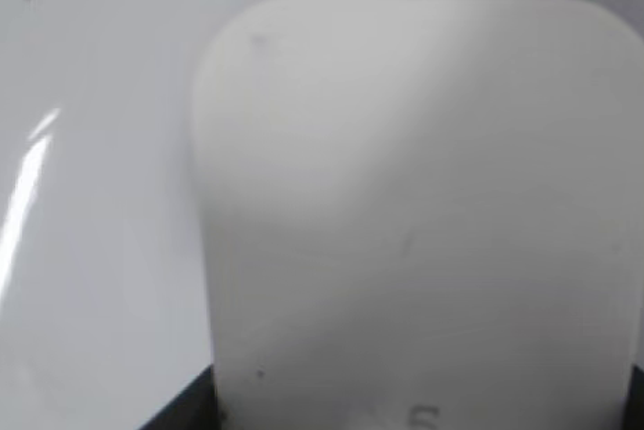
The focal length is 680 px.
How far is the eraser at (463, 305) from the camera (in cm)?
9.8
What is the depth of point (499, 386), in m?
0.100
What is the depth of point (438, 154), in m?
0.090
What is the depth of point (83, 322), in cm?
16.4
